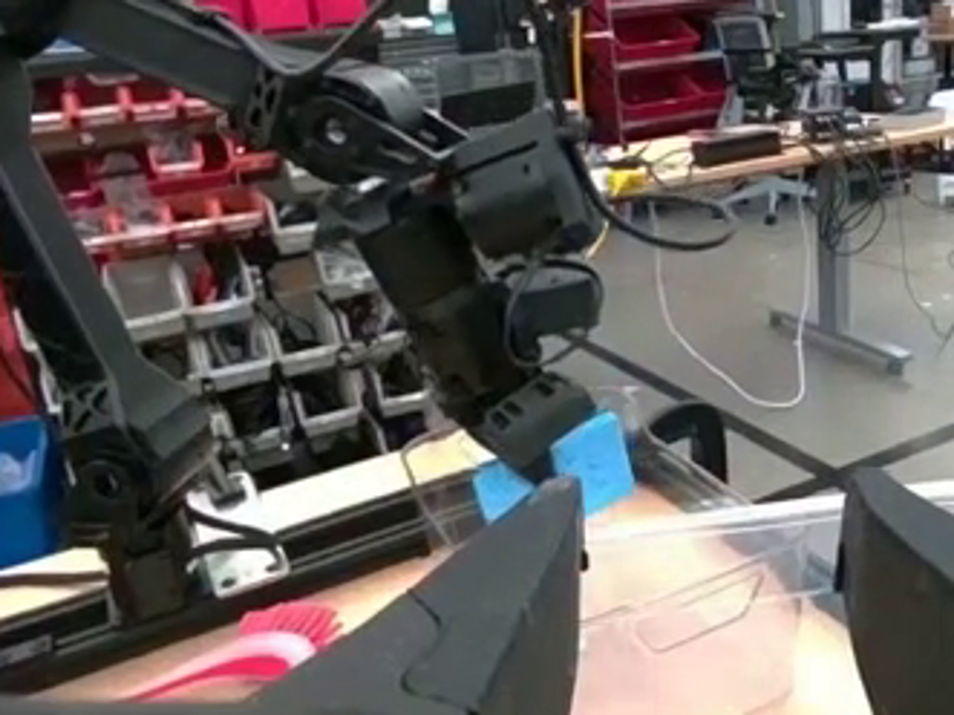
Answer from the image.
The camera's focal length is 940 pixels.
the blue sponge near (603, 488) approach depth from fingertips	39.3 centimetres
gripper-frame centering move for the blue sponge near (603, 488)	left 1.7 centimetres, down 21.5 centimetres
